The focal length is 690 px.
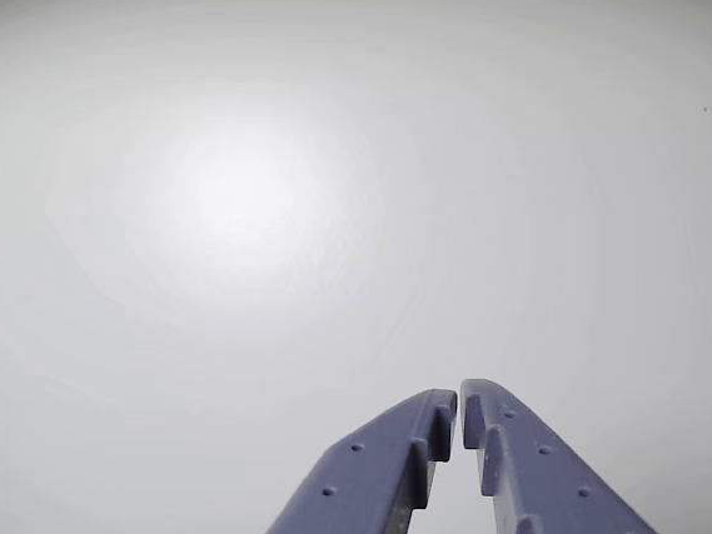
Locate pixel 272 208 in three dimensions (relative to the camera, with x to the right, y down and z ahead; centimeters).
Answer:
(-3.8, -2.6, 30.8)

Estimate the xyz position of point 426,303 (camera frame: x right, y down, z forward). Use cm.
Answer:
(3.1, 1.6, 30.0)

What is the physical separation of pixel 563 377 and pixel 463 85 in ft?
0.466

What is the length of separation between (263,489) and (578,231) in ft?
0.609

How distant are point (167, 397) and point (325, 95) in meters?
0.158

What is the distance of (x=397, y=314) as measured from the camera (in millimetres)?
300

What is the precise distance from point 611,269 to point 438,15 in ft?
0.485

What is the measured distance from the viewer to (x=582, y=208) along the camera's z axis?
11.85 inches

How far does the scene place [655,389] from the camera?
0.951 ft

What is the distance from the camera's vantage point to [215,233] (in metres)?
0.309

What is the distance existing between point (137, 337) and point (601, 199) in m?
0.226

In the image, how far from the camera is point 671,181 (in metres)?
0.300

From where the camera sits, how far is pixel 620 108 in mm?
306

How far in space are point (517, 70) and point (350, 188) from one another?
0.098m

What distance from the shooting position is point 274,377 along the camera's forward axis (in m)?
0.300

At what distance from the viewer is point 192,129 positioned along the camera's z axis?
31.5 cm

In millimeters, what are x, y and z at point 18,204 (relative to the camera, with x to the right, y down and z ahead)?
(-181, -33, 318)

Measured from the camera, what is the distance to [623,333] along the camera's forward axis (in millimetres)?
294
